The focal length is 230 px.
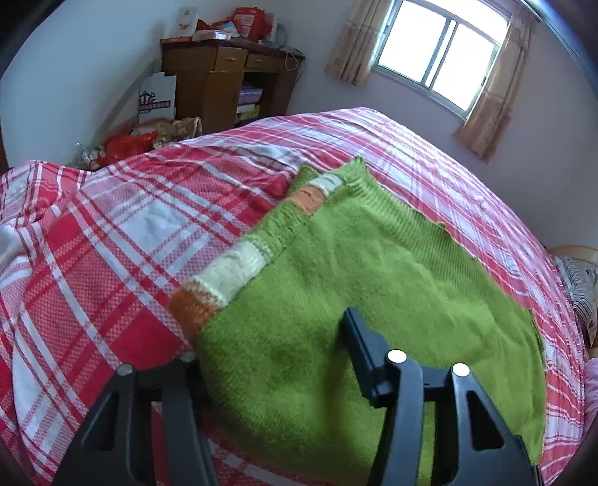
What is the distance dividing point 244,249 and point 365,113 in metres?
0.95

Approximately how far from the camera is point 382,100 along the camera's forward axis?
59.13 inches

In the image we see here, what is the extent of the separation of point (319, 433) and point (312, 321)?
4.9 cm

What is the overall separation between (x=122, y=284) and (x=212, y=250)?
0.06 m

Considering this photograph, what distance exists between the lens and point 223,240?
148 millimetres

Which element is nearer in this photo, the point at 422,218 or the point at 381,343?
the point at 381,343

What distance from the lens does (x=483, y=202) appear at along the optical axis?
0.52 metres

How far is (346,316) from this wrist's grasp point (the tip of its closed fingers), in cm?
3.9

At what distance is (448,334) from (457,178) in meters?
0.68

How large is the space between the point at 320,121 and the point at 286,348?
1.614ft

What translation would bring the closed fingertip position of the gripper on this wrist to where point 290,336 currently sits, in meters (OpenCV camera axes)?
(0.000, -0.002, -0.043)

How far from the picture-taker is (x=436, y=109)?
1328 millimetres

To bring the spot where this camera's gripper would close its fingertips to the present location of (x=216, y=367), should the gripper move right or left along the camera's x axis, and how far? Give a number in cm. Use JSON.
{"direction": "left", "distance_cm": 2.5}

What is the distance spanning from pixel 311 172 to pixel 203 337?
0.595 ft

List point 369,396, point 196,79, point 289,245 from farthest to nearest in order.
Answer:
1. point 196,79
2. point 289,245
3. point 369,396

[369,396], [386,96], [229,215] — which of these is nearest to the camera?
[369,396]

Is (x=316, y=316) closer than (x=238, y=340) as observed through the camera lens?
No

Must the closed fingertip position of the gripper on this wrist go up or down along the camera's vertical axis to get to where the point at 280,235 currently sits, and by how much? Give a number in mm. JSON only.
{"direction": "up", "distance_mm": 45}

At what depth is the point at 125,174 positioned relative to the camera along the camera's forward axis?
7.16 inches

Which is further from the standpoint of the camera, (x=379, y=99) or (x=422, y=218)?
(x=379, y=99)

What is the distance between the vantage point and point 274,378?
0.08m

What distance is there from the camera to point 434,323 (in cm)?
13.6

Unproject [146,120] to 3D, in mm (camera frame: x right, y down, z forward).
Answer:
(-986, -908, 1118)

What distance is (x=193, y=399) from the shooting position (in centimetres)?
5.9

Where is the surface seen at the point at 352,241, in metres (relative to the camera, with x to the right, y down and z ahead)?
(0.042, -0.009, 0.156)

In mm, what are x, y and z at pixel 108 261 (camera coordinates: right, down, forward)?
(-118, 4, 113)

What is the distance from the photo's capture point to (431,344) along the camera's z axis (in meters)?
0.12
